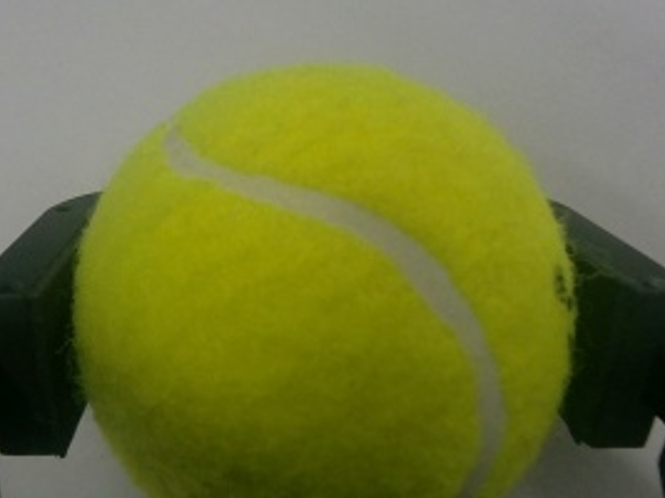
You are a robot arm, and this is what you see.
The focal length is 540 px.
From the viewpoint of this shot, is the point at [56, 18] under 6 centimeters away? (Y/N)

N

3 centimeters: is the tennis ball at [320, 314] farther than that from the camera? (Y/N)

Y

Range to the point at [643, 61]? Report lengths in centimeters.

12.8 centimeters

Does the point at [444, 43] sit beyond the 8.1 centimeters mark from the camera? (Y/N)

Y

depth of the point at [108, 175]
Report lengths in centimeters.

12.9 centimeters

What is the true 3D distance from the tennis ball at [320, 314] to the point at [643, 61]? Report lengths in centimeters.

11.0 centimeters

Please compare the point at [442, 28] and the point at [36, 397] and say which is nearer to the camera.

the point at [36, 397]

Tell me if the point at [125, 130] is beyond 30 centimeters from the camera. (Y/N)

N

